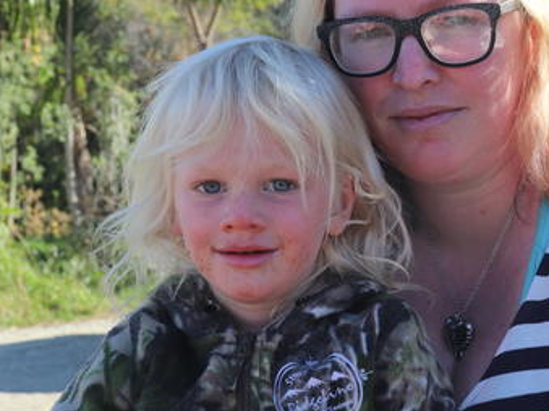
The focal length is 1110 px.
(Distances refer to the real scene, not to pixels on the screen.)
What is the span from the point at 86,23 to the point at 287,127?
12339 millimetres

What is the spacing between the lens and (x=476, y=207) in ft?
6.62

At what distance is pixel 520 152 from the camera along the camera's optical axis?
1934 millimetres

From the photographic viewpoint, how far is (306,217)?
190cm

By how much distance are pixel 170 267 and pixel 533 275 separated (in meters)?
0.73

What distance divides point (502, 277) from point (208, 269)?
0.51m

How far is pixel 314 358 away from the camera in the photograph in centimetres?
180

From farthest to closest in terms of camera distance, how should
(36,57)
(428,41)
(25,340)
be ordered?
(36,57), (25,340), (428,41)

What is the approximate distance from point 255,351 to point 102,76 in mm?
12277

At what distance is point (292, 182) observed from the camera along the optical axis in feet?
6.28

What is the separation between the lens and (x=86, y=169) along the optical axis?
1388 centimetres

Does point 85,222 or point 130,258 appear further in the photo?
point 85,222

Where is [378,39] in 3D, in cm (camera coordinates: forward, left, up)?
(194, -18, 29)

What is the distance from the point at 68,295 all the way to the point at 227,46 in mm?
9299

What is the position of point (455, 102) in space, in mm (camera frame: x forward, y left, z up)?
(1883, -311, 176)

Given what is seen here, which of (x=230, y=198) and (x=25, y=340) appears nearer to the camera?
(x=230, y=198)

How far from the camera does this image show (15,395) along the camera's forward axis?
7.61 m

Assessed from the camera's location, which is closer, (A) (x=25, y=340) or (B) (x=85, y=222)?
(A) (x=25, y=340)

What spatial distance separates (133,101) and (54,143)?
48.6 inches

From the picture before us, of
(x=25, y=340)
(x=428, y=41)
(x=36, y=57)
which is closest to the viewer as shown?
(x=428, y=41)

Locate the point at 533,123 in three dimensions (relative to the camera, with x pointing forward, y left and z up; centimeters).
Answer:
(187, -44, 14)

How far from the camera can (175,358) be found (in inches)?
75.1

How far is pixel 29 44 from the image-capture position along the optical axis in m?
13.0
